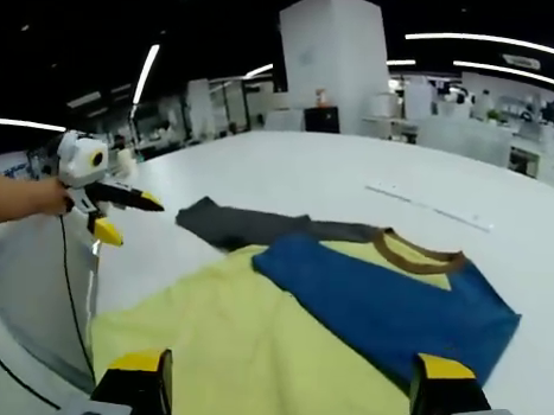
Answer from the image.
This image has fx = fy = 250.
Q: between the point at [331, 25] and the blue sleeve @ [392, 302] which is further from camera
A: The point at [331, 25]
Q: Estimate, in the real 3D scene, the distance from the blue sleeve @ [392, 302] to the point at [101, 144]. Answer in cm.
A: About 43.8 cm
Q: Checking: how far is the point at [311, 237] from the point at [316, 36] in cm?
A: About 346.6 cm
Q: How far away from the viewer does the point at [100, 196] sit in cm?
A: About 33.1 cm
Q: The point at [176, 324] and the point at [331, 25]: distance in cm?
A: About 350.1 cm
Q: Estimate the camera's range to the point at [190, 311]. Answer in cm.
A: About 24.7 cm
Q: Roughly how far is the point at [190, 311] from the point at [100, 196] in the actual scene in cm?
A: About 24.7 cm
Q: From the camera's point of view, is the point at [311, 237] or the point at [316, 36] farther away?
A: The point at [316, 36]
